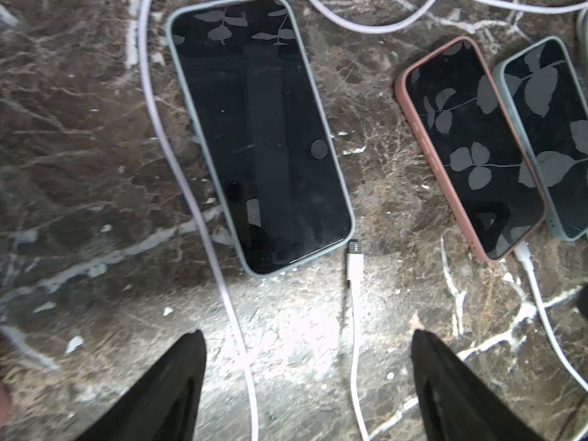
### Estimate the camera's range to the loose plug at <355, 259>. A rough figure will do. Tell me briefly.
Approximately 18 cm.

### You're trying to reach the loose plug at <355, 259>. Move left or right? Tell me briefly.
Right, I think.

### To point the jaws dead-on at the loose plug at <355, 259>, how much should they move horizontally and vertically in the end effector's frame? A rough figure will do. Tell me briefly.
Go 3 cm to the right and 3 cm down.

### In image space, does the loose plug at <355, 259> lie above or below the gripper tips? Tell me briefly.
The loose plug at <355, 259> appears above the gripper tips in the photo.

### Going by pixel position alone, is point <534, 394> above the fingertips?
No.

